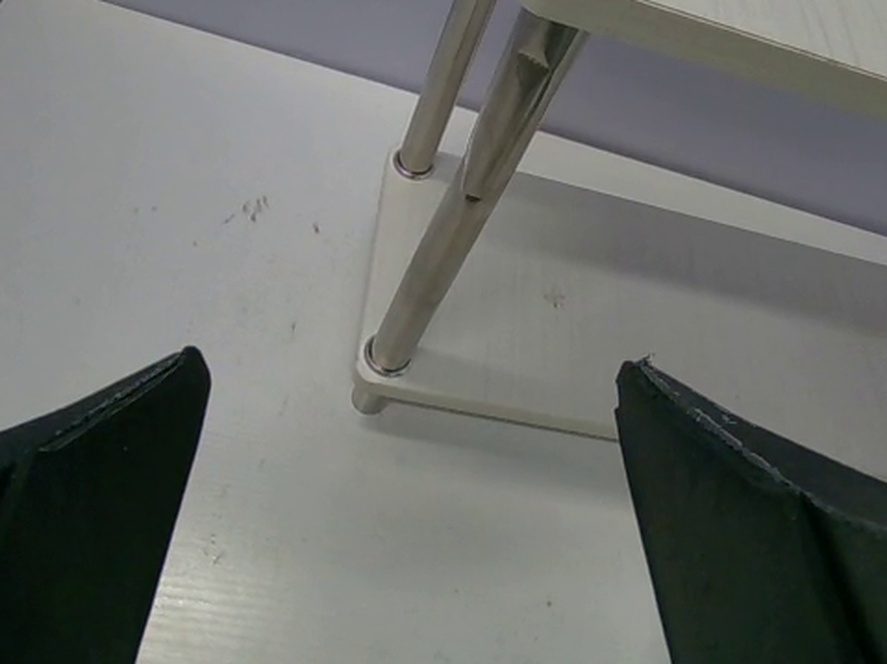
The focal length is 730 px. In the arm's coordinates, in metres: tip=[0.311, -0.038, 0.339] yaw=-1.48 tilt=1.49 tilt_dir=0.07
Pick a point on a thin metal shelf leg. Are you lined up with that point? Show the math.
Thin metal shelf leg: pixel (541, 50)
Where the gripper would land, going straight down: (263, 629)
Gap right in the image ≈ 0.042 m
Gap up in the image ≈ 0.132 m
Image right, in the arm's axes = (cos(yaw), sin(yaw)) = (cos(-1.48), sin(-1.48)) = (0.091, -0.996)
Image up, in the arm's axes = (-sin(yaw), cos(yaw)) = (0.996, 0.091)
Move = gap right × image right + gap up × image up = 0.042 × (0.091, -0.996) + 0.132 × (0.996, 0.091) = (0.135, -0.030) m
New position = tip + move = (0.311, -0.038) + (0.135, -0.030) = (0.446, -0.068) m
Length of the move = √(0.135² + (-0.030)²) = 0.138 m
Lined up (within 0.02 m)? 0.138 ≥ 0.02, so no
